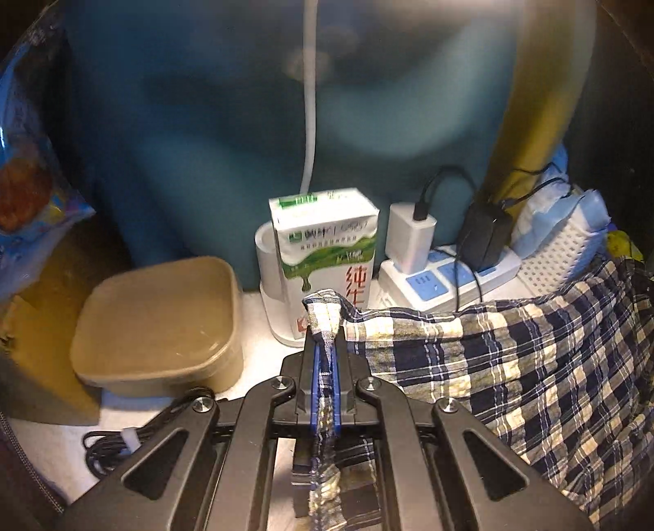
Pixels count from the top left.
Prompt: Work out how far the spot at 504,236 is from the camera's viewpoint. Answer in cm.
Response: around 21.4 cm

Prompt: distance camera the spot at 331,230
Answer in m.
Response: around 0.158 m

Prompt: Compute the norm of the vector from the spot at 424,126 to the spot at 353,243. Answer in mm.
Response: around 102 mm

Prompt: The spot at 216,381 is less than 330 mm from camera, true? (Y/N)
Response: Y

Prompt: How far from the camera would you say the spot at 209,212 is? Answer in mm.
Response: around 197 mm

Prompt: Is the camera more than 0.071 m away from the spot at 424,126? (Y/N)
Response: Y

